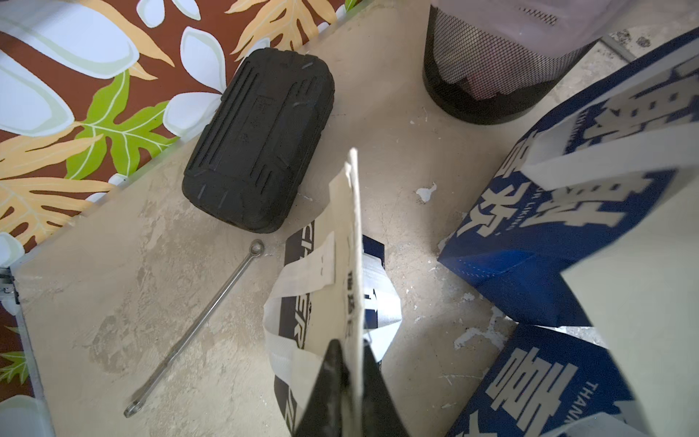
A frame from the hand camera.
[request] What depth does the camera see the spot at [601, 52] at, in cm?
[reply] 37.8 cm.
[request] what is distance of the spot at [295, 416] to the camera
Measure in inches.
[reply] 5.0 in.
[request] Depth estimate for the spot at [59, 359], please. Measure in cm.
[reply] 33.8 cm.
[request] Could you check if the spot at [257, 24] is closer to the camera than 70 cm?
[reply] Yes.
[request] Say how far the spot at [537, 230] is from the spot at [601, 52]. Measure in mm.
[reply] 427 mm.
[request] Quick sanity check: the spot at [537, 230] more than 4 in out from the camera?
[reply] Yes.
